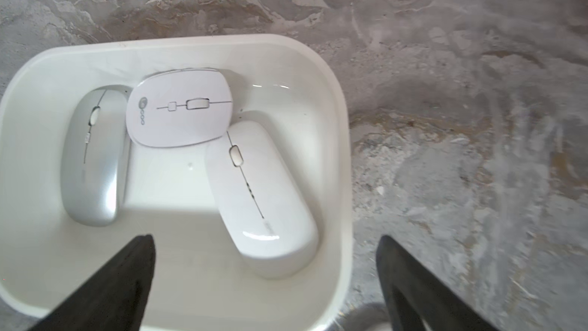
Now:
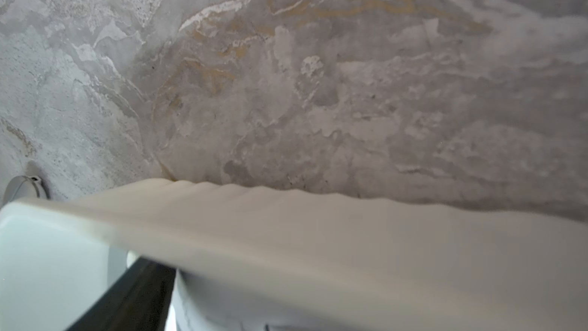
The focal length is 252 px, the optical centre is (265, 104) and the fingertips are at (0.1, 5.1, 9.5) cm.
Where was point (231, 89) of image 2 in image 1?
[172, 35]
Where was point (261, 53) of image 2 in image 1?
[190, 20]
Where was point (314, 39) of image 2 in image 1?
[215, 17]
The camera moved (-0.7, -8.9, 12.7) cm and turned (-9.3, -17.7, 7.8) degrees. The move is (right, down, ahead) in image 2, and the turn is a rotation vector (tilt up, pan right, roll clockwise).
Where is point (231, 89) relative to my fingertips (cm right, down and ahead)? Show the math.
In image 1: (172, 35)
Lens distortion: small, but non-square pixels can throw off triangulation
Estimated depth ≈ 12.6 cm
Right of the camera = (x - centre x) * depth / focal length = (231 - 265) * 12.6 / 252 = -1.7 cm
Down from the camera = (y - centre y) * depth / focal length = (89 - 104) * 12.6 / 252 = -0.8 cm
Offset = (right, down, depth) - fingertips = (-1.7, -0.8, 12.6) - (0.1, 5.1, 9.5) = (-1.8, -5.9, 3.1) cm
Between the fingers? no
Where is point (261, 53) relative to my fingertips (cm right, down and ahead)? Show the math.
In image 1: (190, 20)
Lens distortion: small, but non-square pixels can throw off triangulation
Estimated depth ≈ 11.7 cm
Right of the camera ≈ -0.2 cm
Down from the camera ≈ -2.2 cm
Offset = (right, down, depth) - fingertips = (-0.2, -2.2, 11.7) - (0.1, 5.1, 9.5) = (-0.3, -7.3, 2.2) cm
Between the fingers? no
